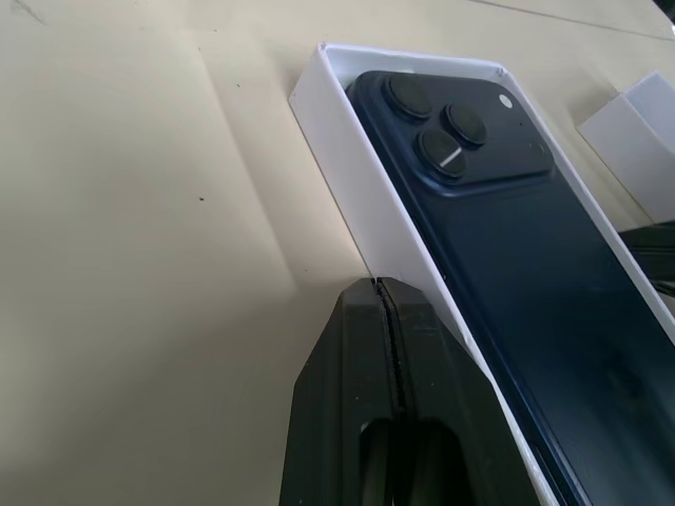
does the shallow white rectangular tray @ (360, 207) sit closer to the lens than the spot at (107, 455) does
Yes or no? No
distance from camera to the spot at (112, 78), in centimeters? ~10.6 cm
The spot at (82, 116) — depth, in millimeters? ~97 mm
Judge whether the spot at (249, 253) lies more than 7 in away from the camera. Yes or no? No
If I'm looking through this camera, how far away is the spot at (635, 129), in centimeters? ~21.5 cm
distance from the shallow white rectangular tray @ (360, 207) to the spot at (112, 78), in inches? ~2.8 in
